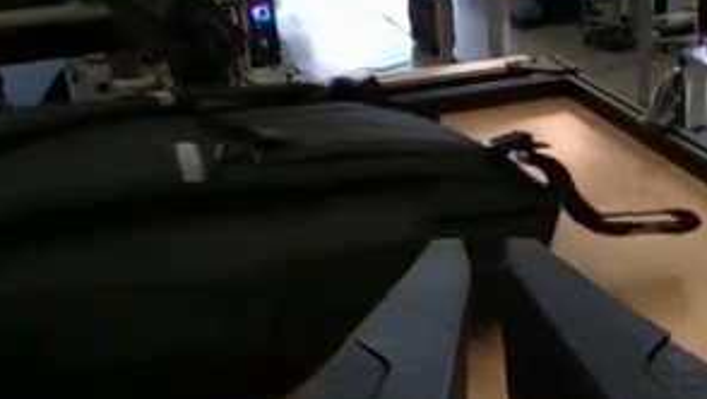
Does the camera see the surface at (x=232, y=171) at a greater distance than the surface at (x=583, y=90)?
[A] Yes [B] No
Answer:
B
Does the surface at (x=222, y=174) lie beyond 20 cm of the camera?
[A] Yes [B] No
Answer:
A
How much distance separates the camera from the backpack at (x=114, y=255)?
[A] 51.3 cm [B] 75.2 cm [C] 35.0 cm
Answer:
C
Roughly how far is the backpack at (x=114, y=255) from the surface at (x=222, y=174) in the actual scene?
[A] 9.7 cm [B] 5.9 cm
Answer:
B
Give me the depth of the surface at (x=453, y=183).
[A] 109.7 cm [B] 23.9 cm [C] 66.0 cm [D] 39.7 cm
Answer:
D
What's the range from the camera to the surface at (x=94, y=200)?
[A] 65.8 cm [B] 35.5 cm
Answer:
B
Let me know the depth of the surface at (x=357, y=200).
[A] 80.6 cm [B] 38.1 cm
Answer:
B
